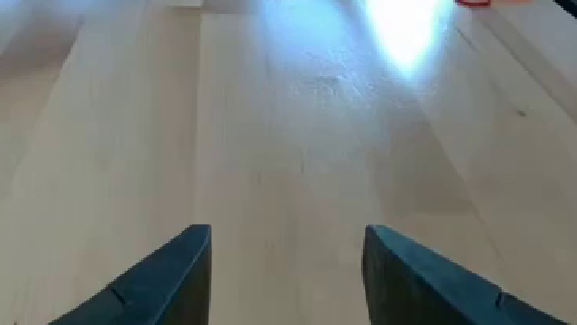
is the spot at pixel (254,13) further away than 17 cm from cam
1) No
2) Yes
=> 2
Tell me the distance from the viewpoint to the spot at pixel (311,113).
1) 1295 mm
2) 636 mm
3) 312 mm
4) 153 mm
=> 3
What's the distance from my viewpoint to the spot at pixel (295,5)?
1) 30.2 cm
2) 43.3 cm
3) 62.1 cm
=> 2
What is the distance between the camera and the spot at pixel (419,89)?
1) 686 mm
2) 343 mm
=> 2
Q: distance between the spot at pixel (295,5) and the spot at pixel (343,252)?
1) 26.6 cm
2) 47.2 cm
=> 1
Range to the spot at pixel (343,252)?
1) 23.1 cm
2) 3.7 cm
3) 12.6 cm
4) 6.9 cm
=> 1
